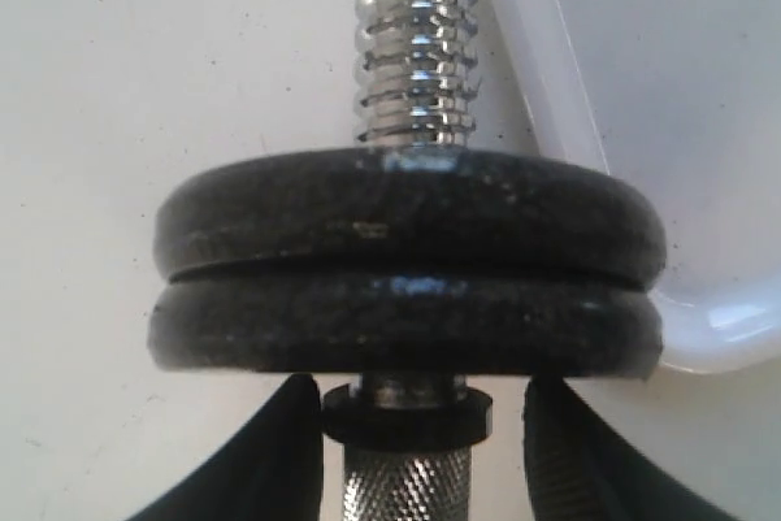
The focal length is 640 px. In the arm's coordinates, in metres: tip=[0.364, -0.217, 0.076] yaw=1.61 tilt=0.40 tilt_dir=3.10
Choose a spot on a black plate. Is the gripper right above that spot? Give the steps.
Black plate: at (411, 216)
Spot straight below the gripper: (422, 421)
Error right in the picture ≈ -0.004 m
Error up in the picture ≈ 0.034 m
Picture right, in the arm's axes = (cos(yaw), sin(yaw)) = (cos(1.61), sin(1.61)) = (-0.039, 0.999)
Picture up, in the arm's axes = (-sin(yaw), cos(yaw)) = (-0.999, -0.039)
Move = error right × picture right + error up × picture up = -0.004 × (-0.039, 0.999) + 0.034 × (-0.999, -0.039) = (-0.034, -0.005) m
Goal = tip + move = (0.364, -0.217) + (-0.034, -0.005) = (0.330, -0.222) m
Length of the move = √((-0.034)² + (-0.005)²) = 0.034 m
Lined up (within 0.02 m)? 0.034 ≥ 0.02, so no
